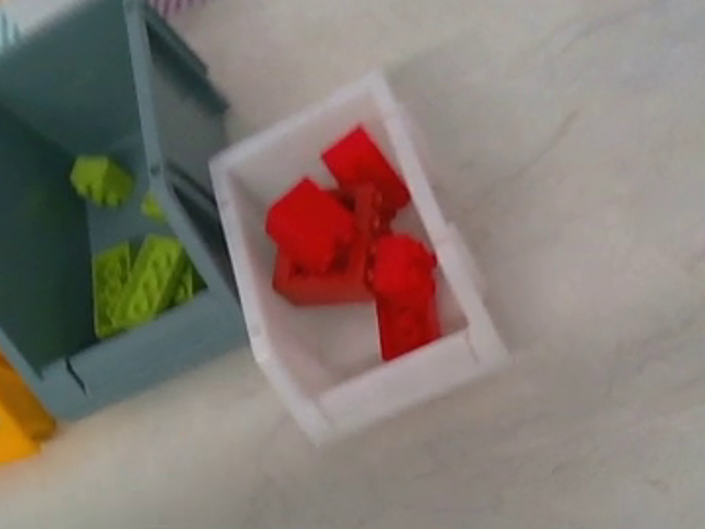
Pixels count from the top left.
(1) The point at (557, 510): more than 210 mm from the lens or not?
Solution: yes
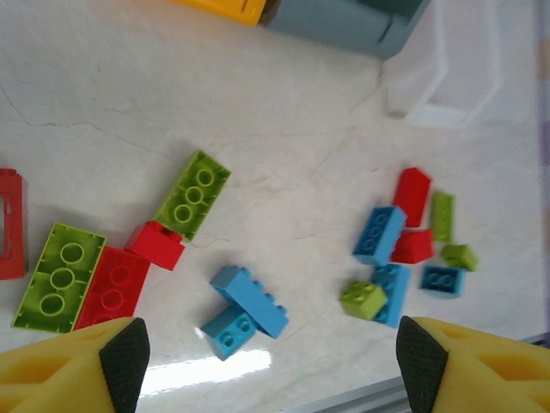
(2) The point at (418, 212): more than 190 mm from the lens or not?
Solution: yes
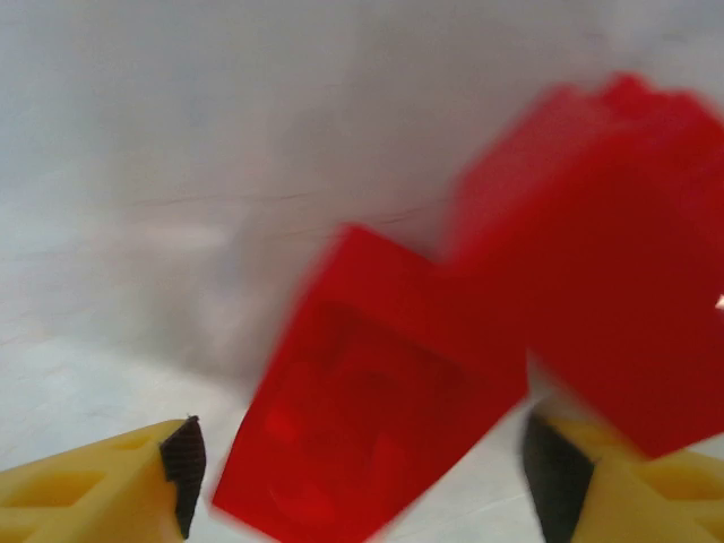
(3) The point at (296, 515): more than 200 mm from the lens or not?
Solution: no
